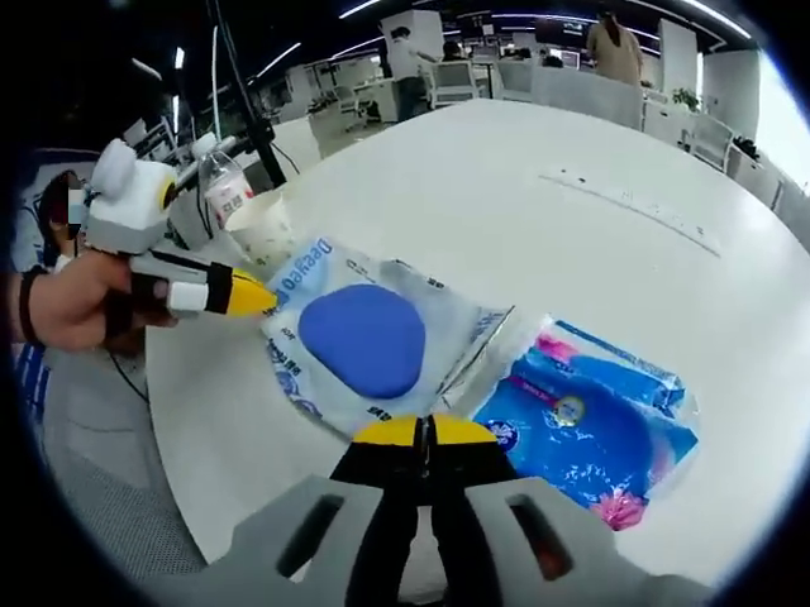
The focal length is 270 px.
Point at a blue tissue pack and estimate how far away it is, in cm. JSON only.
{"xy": [589, 417], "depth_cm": 11.6}
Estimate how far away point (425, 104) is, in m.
2.90
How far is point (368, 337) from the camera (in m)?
0.18
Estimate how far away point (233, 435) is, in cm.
15.4
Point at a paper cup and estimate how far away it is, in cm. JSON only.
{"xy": [260, 228], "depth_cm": 20.9}
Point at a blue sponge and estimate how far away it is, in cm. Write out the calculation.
Pixel: (363, 331)
Edge pixels: (334, 375), (402, 297)
Span in the image = sqrt((402 - 334)^2 + (375 - 297)^2) = 103 px
Physical span: about 7.5 cm
Depth = focal length * physical span / span in the image = 270 * 7.5 / 103 = 19.7 cm
